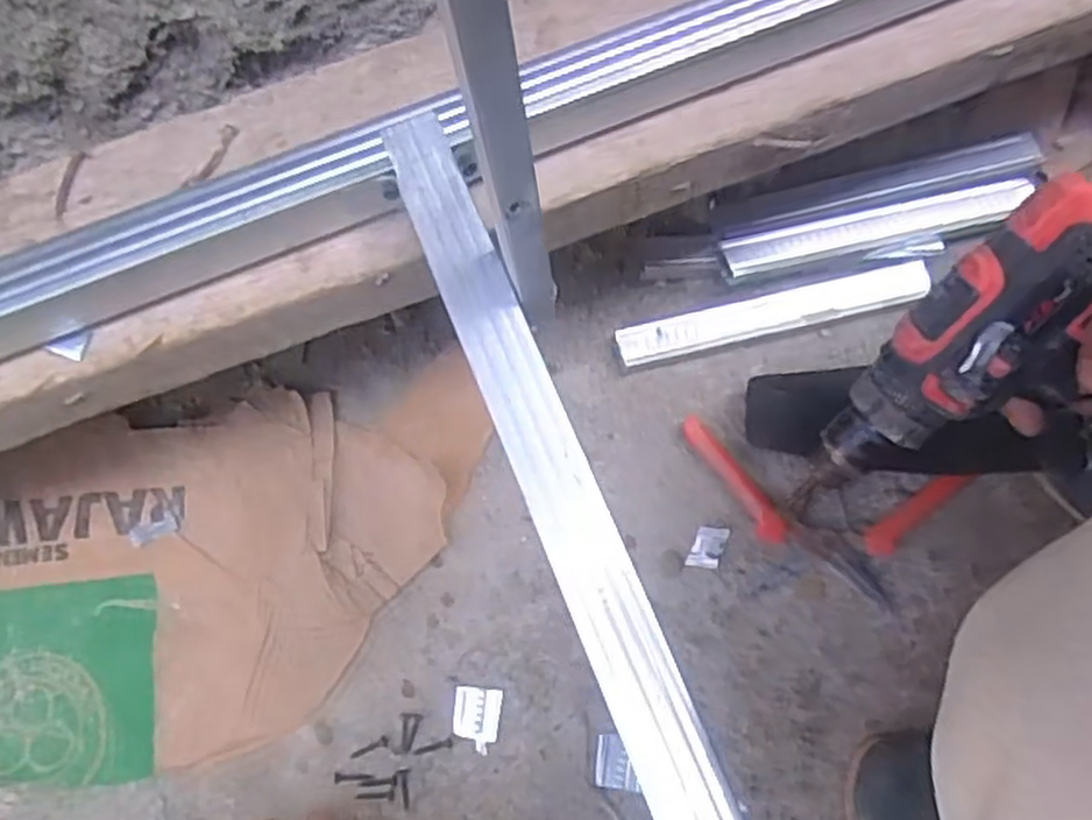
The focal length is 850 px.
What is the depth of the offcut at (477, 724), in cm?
51.5
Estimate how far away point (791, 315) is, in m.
0.564
